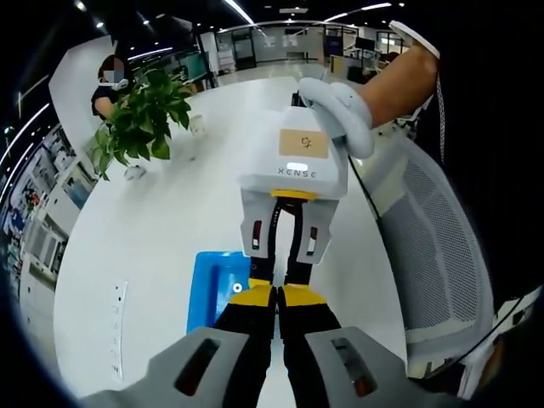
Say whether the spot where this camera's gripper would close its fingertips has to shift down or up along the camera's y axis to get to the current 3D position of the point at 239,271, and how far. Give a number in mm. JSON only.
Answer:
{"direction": "down", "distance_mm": 60}

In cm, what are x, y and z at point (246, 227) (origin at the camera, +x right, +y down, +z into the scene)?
(-2.7, 2.0, 16.1)

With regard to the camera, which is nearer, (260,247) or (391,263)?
(260,247)

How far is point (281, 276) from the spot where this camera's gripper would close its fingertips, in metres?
0.19

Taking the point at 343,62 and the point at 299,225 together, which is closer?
the point at 299,225

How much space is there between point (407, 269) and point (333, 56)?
575.9cm

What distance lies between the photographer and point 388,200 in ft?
1.16

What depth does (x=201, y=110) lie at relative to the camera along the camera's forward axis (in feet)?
2.96

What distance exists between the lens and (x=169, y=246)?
34.5 centimetres

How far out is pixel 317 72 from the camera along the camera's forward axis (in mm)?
807

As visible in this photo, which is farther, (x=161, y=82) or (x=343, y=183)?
(x=161, y=82)

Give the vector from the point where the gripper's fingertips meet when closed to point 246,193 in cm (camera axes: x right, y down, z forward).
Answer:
(-3.0, -6.8, 3.8)

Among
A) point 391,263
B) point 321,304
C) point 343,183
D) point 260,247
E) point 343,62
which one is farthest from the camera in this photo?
point 343,62

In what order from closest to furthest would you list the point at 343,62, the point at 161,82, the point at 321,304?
the point at 321,304 < the point at 161,82 < the point at 343,62

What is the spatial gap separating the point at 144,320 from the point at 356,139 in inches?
17.24

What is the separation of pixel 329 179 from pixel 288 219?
28.0 cm

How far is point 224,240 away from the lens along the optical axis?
347 mm

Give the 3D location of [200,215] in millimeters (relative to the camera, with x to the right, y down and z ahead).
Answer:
(-179, 25, 395)

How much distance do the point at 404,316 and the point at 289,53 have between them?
637.4 cm

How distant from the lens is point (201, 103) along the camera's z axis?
3.347 ft

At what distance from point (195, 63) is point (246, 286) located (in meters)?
1.76

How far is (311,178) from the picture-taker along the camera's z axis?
8.8 cm

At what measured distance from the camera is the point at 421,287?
228mm

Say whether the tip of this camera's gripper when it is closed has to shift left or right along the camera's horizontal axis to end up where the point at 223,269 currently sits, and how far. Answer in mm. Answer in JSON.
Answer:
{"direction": "left", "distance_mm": 101}

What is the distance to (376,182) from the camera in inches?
14.92

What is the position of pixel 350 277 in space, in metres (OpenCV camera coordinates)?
(0.129, 0.126, 0.275)

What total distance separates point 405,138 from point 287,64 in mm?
6099
